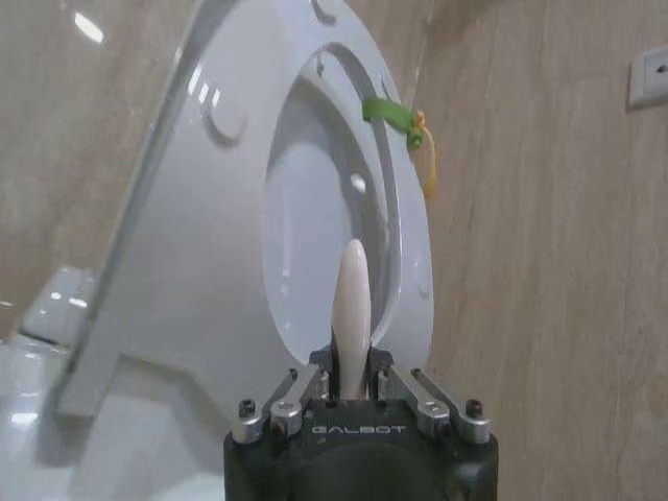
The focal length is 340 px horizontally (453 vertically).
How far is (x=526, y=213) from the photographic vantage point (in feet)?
2.467

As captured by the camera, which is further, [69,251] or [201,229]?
[69,251]

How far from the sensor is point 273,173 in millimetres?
442

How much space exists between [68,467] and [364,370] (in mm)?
225

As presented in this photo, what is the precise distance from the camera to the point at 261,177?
31.2 centimetres

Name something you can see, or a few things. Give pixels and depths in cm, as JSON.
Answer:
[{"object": "pale handle", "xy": [352, 313], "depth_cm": 19.5}, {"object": "raised lid", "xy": [199, 252], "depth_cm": 27.6}]

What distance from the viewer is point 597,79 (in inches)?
28.22

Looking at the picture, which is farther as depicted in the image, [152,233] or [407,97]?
[407,97]

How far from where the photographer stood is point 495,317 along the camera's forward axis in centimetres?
73.3

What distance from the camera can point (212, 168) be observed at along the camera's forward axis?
0.928ft

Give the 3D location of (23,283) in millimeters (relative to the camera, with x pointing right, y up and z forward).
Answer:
(-450, -31, 486)

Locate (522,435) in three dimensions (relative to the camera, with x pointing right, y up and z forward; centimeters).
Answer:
(35.1, -25.6, 63.3)

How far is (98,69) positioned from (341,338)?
0.586m

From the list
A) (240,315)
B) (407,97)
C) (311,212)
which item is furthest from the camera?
(407,97)

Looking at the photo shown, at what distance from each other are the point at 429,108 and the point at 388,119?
0.649 m

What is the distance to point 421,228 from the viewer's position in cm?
50.0

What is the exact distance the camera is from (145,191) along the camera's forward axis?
249 mm

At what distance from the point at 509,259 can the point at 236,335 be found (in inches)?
25.68
